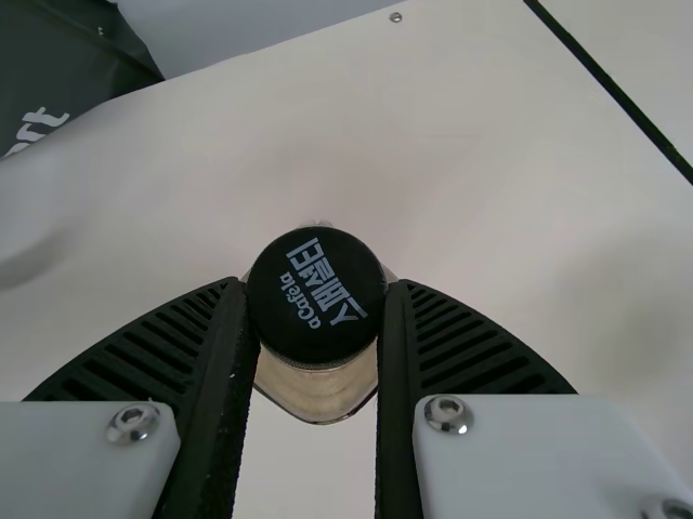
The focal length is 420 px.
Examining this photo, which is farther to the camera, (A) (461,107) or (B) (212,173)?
(A) (461,107)

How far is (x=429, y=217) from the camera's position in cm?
37.9

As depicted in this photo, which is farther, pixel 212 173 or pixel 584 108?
pixel 584 108

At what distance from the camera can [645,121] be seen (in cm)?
45.0

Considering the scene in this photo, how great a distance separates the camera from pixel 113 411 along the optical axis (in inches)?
2.65

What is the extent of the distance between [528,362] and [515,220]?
328mm

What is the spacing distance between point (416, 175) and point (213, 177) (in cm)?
18.2

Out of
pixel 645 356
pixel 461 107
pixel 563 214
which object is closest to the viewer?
pixel 645 356

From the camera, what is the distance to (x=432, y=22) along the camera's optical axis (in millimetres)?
465

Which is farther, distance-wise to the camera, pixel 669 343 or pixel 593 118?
pixel 593 118

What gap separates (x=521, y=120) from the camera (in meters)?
0.430

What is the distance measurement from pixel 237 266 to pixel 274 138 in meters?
0.127

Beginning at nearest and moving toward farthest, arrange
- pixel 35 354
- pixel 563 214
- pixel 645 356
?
pixel 35 354 → pixel 645 356 → pixel 563 214

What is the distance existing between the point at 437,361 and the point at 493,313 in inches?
11.15

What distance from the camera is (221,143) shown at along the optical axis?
1.253 feet

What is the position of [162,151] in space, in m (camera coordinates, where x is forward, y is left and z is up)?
(0.372, 0.163, 0.090)

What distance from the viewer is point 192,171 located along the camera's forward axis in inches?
14.50

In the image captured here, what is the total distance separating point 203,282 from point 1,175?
0.194m

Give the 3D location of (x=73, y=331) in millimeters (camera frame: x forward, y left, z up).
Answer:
(311, 204, -58)

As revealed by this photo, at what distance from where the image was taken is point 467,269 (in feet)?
1.198

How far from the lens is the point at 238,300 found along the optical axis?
0.114 m

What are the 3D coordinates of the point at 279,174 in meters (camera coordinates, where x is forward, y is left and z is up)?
(0.377, 0.060, 0.070)

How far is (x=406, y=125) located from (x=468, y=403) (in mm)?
375
